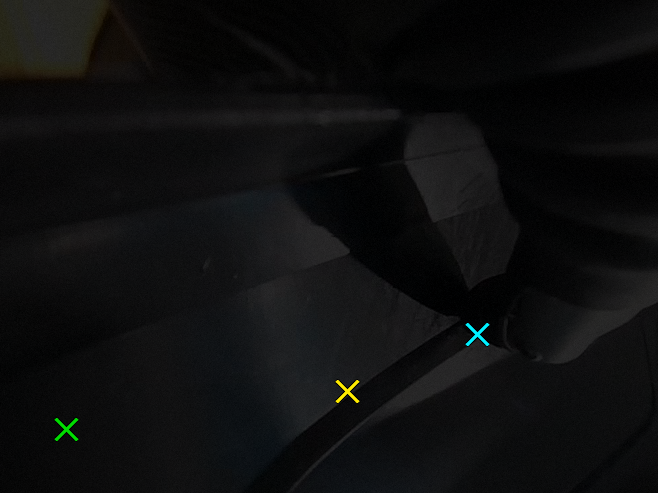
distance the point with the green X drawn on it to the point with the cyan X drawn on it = 79 millimeters
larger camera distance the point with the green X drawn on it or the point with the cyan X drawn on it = The point with the cyan X drawn on it
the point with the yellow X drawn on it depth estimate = 85 millimeters
